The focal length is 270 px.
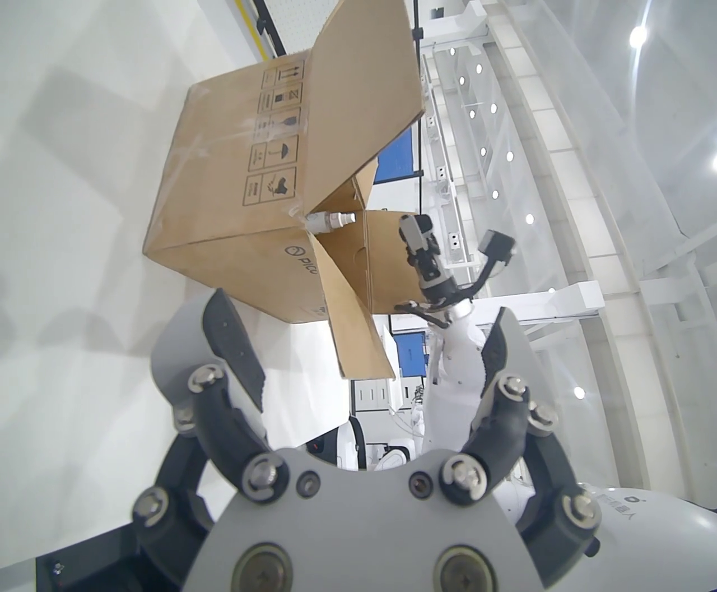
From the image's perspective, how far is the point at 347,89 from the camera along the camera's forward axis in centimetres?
20.3

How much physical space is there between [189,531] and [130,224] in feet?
0.879

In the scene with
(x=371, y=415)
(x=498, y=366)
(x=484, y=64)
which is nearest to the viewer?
(x=498, y=366)

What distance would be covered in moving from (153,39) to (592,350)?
6.424 m

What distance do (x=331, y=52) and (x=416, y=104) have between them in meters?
0.183

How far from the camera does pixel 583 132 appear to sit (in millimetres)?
4253

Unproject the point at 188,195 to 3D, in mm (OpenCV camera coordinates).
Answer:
(-168, -95, 247)

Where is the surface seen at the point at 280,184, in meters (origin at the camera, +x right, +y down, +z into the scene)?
(-0.073, -0.095, 0.227)

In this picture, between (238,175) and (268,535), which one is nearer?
(268,535)

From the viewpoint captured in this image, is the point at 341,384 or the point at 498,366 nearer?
the point at 498,366

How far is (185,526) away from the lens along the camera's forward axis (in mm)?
61

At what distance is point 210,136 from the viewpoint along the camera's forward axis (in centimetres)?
26.9

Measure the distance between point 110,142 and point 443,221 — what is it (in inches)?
261.66

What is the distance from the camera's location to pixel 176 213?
9.56 inches

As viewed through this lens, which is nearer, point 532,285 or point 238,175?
point 238,175

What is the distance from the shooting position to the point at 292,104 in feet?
0.855

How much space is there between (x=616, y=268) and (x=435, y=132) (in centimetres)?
478.1

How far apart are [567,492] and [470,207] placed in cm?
723.5

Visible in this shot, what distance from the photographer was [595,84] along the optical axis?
12.629 feet

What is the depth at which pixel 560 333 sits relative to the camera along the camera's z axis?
5.413 meters

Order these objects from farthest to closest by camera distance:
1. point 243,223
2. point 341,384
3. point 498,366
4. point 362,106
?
point 341,384 → point 243,223 → point 362,106 → point 498,366

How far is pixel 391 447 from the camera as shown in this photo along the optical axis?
1.955 meters

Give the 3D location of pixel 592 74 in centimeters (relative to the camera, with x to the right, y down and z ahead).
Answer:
(361.6, -353.1, 384.4)
